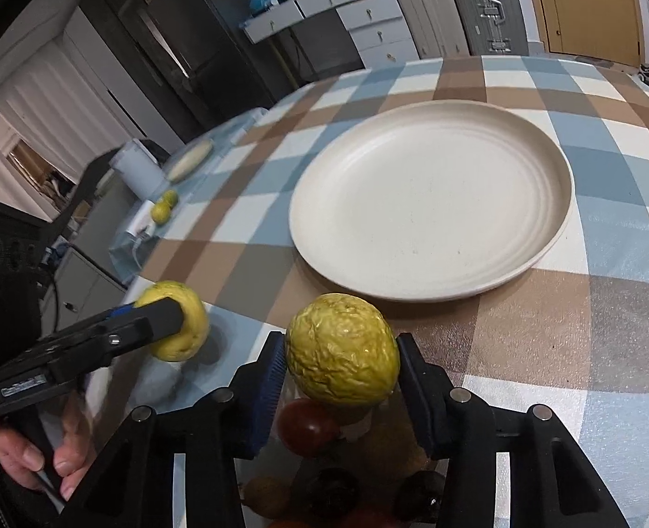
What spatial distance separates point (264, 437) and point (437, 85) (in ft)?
1.283

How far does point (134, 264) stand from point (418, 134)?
1024 millimetres

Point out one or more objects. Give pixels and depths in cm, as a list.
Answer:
- plain cream plate (429, 200): 18.4 cm

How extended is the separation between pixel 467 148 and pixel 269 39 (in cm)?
206.1

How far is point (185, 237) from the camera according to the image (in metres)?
0.331

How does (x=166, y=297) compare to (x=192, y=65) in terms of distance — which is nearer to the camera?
(x=166, y=297)

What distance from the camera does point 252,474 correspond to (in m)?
0.129

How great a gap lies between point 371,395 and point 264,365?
39 mm

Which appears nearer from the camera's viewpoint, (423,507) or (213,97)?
(423,507)

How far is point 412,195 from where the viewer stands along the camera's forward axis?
19.3cm

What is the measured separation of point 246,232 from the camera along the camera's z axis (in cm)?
26.7

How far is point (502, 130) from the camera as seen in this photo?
0.580ft

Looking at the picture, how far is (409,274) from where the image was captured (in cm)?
15.8

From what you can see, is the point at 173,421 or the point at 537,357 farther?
the point at 537,357

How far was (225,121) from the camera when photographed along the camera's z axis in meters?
2.169

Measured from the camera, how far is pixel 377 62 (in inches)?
54.86

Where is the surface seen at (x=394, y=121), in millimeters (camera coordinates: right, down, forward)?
(63, -131, 234)

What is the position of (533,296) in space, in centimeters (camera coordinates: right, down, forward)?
(10.8, 1.6, 11.9)
